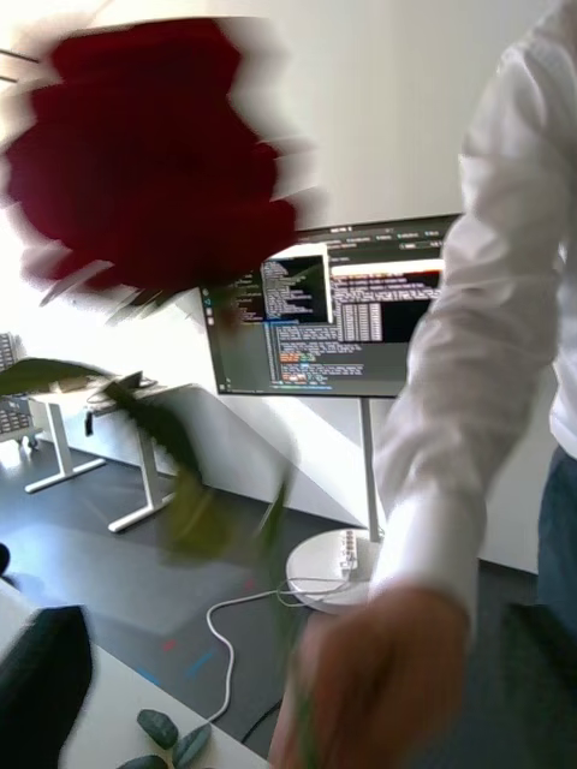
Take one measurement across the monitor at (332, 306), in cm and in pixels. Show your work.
True span ≈ 62.4 cm
Endpoints: (325, 228), (340, 396)
Apparent span = √((340 − 325)² + (396 − 228)²) = 169 px
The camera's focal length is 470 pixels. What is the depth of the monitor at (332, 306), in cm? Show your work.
Distance from the camera = focal length × true span ÷ apparent span = 470 × 62.4 ÷ 169 = 173.5 cm
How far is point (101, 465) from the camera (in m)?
3.650
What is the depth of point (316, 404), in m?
2.292
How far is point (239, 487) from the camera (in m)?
2.788
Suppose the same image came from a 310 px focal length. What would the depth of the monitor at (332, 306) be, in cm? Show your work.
Distance from the camera = focal length × true span ÷ apparent span = 310 × 62.4 ÷ 169 = 114.5 cm
